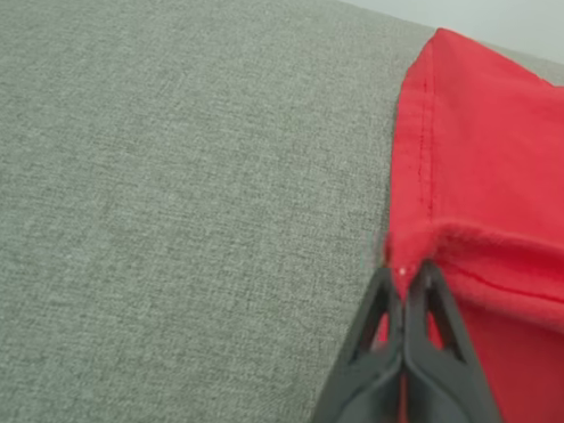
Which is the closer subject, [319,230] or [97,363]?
[97,363]

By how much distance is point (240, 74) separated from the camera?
0.882 ft

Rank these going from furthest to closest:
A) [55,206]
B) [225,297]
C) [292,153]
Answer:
1. [292,153]
2. [55,206]
3. [225,297]

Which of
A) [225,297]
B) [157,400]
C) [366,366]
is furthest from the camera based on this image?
[225,297]

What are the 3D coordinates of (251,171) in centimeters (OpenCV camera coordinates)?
(-1.1, -1.4, 21.2)

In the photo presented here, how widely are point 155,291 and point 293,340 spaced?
0.04 m

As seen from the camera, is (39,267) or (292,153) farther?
(292,153)

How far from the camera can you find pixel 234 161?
8.49 inches

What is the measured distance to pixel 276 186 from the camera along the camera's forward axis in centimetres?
20.8

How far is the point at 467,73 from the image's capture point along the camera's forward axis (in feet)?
0.95

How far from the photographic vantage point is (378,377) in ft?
0.25

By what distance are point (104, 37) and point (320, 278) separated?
0.567 feet

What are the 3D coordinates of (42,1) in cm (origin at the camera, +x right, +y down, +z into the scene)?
(-11.8, -10.4, 31.2)

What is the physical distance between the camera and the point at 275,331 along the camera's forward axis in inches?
6.38

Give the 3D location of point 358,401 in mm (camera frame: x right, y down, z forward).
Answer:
(10, 26, 72)

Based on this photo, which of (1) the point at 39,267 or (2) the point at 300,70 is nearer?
(1) the point at 39,267

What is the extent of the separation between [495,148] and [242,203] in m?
0.12

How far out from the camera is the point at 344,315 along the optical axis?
168mm

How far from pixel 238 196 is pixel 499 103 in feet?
0.51

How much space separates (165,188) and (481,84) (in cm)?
17.6

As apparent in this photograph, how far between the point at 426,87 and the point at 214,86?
10.5cm

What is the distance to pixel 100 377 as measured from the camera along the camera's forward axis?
0.490ft

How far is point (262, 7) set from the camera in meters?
0.35
